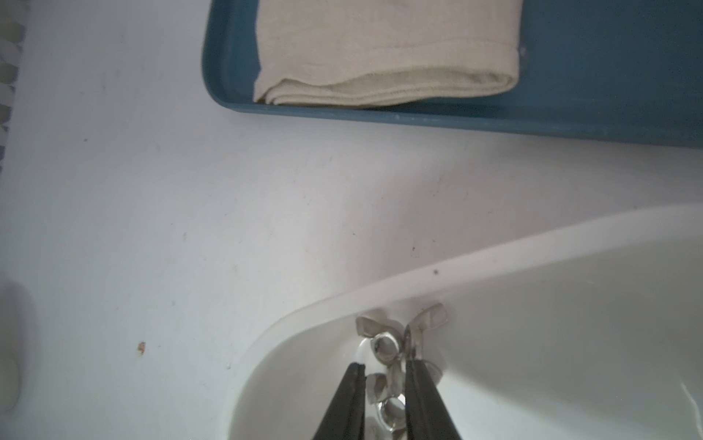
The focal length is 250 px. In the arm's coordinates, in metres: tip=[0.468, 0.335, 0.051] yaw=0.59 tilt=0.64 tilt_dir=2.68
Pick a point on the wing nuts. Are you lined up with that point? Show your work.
Wing nuts: pixel (384, 349)
Going straight down, the gripper lands at: (386, 346)
Offset right in the picture ≈ -0.001 m
Offset up in the picture ≈ -0.002 m
Picture right, in the arm's axes = (cos(yaw), sin(yaw)) = (cos(0.59), sin(0.59)) = (0.831, 0.556)
Picture up, in the arm's axes = (-sin(yaw), cos(yaw)) = (-0.556, 0.831)
Move = offset right × picture right + offset up × picture up = -0.001 × (0.831, 0.556) + (-0.002) × (-0.556, 0.831) = (0.000, -0.002) m
Goal = tip + move = (0.468, 0.335) + (0.000, -0.002) = (0.468, 0.333) m
Length of the move = √(0.000² + (-0.002)²) = 0.002 m
Lined up (within 0.02 m)? 0.002 < 0.02, so yes
